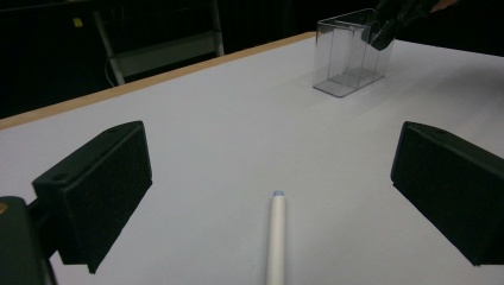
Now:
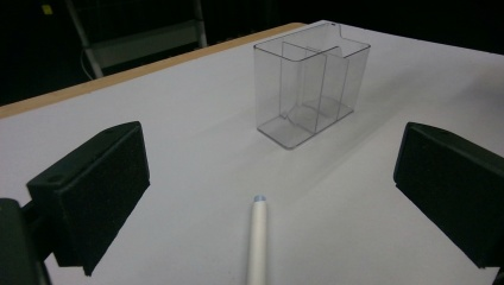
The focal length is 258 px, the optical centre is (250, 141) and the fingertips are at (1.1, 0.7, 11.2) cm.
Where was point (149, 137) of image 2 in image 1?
[170, 137]
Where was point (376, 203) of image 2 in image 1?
[394, 200]
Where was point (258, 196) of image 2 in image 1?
[277, 191]
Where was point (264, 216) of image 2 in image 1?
[283, 212]
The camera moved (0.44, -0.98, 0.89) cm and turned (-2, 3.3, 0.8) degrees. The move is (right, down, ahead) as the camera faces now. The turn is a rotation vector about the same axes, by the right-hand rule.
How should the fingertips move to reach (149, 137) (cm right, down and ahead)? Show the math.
In image 1: (170, 137)
Lens distortion: small
Corrected for the turn = (170, 137) rotated by (2, -3.3, -0.8) degrees = (153, 129)
Parallax in y = 129 - 137 = -8 px, too small to triangulate
Estimated depth: about 31.5 cm
Right of the camera = (x - centre x) * depth / focal length = (149 - 250) * 31.5 / 258 = -12.3 cm
Down from the camera = (y - centre y) * depth / focal length = (137 - 141) * 31.5 / 258 = -0.5 cm
From the fingertips = (right, down, depth) - fingertips = (-12.3, -0.5, 31.5) - (1.1, 0.7, 11.2) = (-13.4, -1.2, 20.3) cm
Between the fingers? no
